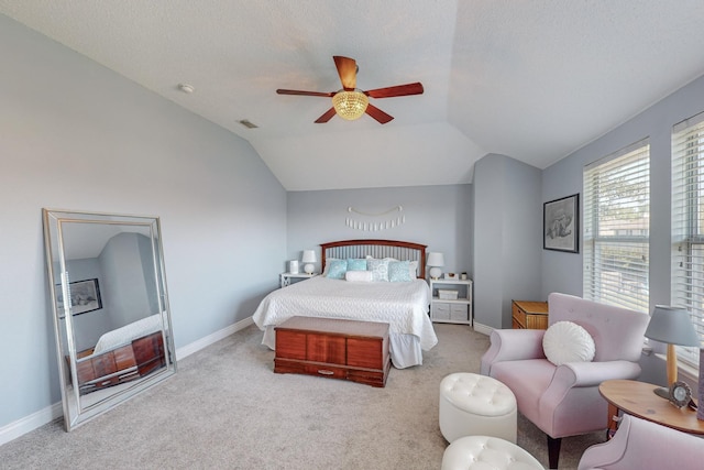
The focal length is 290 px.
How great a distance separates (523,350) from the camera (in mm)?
2359

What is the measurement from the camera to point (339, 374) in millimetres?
2891

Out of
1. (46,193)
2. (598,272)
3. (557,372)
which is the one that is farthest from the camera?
(598,272)

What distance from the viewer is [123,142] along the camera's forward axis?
2.88m

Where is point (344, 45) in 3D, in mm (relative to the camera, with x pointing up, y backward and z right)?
(1499, -2268, -57)

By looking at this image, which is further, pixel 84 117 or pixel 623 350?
pixel 84 117

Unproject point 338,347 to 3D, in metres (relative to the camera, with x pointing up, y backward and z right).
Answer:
(-1.13, -2.87, -0.14)

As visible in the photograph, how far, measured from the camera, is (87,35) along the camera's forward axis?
2254 millimetres

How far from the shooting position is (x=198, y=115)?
3713 mm

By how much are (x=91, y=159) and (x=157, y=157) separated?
2.17 ft

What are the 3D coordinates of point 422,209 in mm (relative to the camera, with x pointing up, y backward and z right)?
(467, -5285, 1310)

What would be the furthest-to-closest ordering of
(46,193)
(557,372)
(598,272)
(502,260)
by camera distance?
(502,260) > (598,272) > (46,193) > (557,372)

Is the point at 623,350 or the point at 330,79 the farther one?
the point at 330,79

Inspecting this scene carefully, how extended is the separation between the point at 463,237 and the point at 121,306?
485 cm

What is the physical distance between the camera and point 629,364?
1.85 metres

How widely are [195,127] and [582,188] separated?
15.2ft

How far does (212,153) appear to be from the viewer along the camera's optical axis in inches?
156

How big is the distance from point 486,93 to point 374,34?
4.18ft

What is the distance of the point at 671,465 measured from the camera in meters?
1.06

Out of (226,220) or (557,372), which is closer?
(557,372)

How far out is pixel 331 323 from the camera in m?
3.17

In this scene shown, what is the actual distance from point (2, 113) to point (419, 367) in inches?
165

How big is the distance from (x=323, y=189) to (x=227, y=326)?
3001 millimetres
